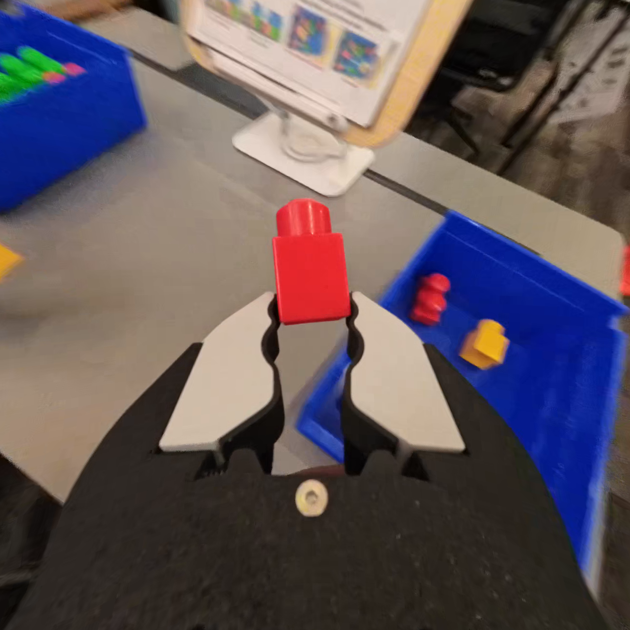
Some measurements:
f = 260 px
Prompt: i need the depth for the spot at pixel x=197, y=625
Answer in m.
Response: The camera sees the spot at pixel x=197, y=625 at a depth of 0.036 m.

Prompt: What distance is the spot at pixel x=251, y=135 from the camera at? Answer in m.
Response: The spot at pixel x=251, y=135 has a depth from the camera of 0.490 m.

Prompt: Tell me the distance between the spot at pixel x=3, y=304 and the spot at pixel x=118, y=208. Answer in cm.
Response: Measured point to point, the spot at pixel x=3, y=304 and the spot at pixel x=118, y=208 are 18.1 cm apart.

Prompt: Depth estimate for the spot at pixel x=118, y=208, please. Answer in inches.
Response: Seen from the camera, the spot at pixel x=118, y=208 lies at a depth of 15.2 in.

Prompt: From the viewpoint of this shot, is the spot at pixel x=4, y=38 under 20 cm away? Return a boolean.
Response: False

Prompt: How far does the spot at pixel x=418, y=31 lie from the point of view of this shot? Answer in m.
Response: In this image, the depth of the spot at pixel x=418, y=31 is roughly 0.269 m.

